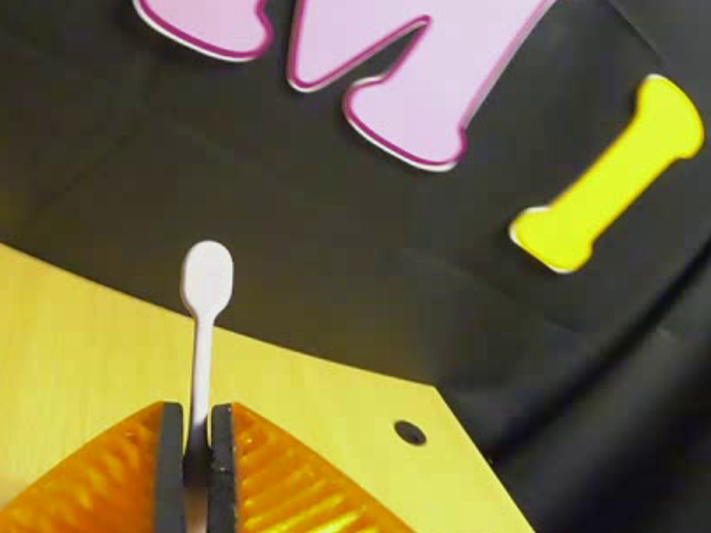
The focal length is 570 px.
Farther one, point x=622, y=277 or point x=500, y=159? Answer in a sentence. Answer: Between point x=500, y=159 and point x=622, y=277, the one that lies farther from the camera is point x=622, y=277.
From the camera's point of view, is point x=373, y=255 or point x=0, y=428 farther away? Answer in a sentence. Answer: Between point x=373, y=255 and point x=0, y=428, the one that lies farther from the camera is point x=373, y=255.
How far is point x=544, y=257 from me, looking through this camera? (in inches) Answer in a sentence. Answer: The scene depth at point x=544, y=257 is 28 inches.
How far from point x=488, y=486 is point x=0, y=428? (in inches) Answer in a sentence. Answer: From point x=0, y=428 to point x=488, y=486 it is 24 inches.
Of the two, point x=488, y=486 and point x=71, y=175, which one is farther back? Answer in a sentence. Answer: Of point x=488, y=486 and point x=71, y=175, the one sitting further away is point x=488, y=486.
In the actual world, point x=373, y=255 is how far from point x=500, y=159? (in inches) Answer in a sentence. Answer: The direct distance between point x=373, y=255 and point x=500, y=159 works out to 7 inches.
